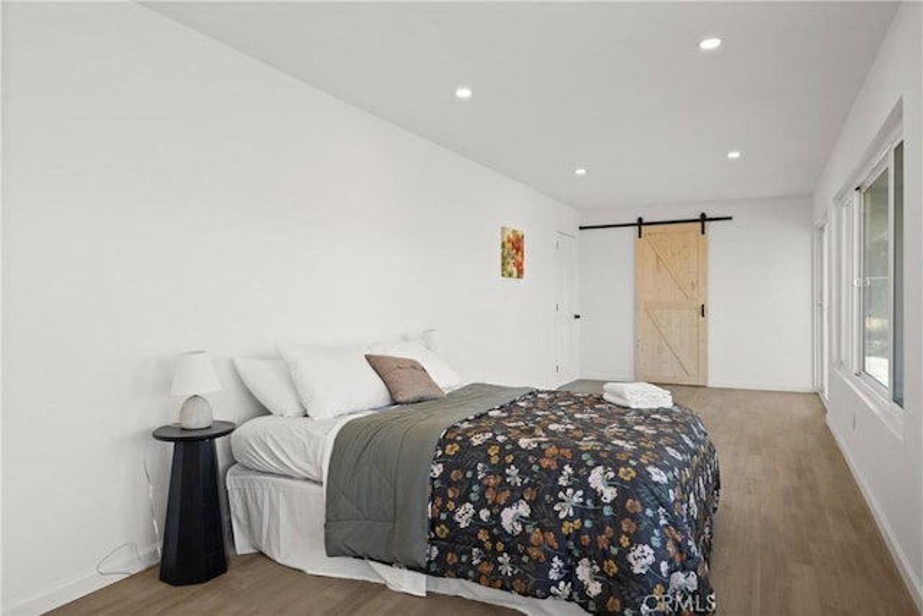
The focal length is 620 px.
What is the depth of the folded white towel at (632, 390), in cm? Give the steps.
Edge pixels: (603, 390), (668, 390)
True size ≈ 35.9 cm
Size in pixels = 668 - 603 = 65 px
Distance = focal length × true size / size in pixels = 620 × 35.9 / 65 = 342.4 cm
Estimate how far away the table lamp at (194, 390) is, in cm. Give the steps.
Edge pixels: (187, 352), (205, 428)
True size ≈ 35.5 cm
Size in pixels = √((205 - 187)² + (428 - 352)²) = 78 px
Distance = focal length × true size / size in pixels = 620 × 35.5 / 78 = 282.2 cm
